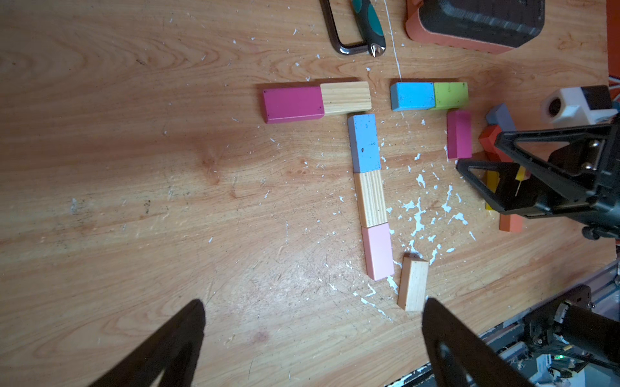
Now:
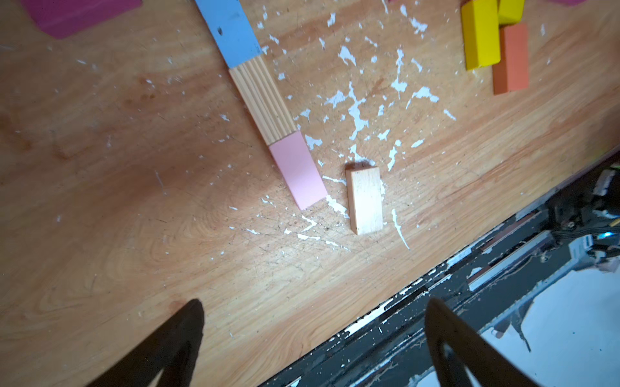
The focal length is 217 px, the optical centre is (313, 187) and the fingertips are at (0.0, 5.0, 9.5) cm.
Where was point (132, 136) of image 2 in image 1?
[282, 195]
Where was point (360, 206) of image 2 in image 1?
[411, 289]
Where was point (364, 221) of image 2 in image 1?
[411, 301]
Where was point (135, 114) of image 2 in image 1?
[289, 181]
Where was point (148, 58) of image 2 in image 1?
[310, 149]
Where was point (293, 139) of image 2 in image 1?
[383, 228]
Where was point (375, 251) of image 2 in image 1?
[409, 327]
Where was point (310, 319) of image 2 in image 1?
[350, 377]
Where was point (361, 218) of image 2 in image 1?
[409, 298]
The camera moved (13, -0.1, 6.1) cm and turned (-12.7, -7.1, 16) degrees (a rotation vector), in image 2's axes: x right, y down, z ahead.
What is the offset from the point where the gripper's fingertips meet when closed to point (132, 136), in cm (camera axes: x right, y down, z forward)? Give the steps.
Match in image 1: (282, 195)
Lens distortion: small
With the camera's turn undone = (282, 195) rotated by (12.7, 7.1, -16) degrees = (305, 152)
Parallax in x = 305 - 132 = 173 px
Pixels from centre = 305 - 313 = -8 px
Depth = (focal length * move right - pixels from centre * move ahead) / parallax = (217 * 13 - (-8) * 6.1) / 173 = (2821 - (-48.8)) / 173 = 2869.8 / 173 = 16.6 cm
Right of the camera ~ -13.8 cm
Down from the camera ~ -3.6 cm
From the fingertips = (right, down, depth) - fingertips = (-13.8, -3.6, 16.6) - (0.0, 5.0, 9.5) = (-13.8, -8.6, 7.1) cm
Between the fingers? no
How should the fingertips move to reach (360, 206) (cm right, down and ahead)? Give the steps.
Match in image 1: (411, 289)
Lens distortion: small
With the camera's turn undone = (411, 289) rotated by (12.7, 7.1, -16) degrees = (456, 207)
Parallax in x = 456 - 360 = 96 px
Pixels from centre = 456 - 313 = 143 px
Depth = (focal length * move right - pixels from centre * move ahead) / parallax = (217 * 13 - 143 * 6.1) / 96 = (2821 - 872.3) / 96 = 1948.7 / 96 = 20.3 cm
Right of the camera = (x - centre x) * depth / focal length = (360 - 313) * 20.3 / 217 = 4.4 cm
Down from the camera = (y - centre y) * depth / focal length = (206 - 187) * 20.3 / 217 = 1.8 cm
From the fingertips = (right, down, depth) - fingertips = (4.4, 1.8, 20.3) - (0.0, 5.0, 9.5) = (4.4, -3.2, 10.8) cm
Between the fingers? no
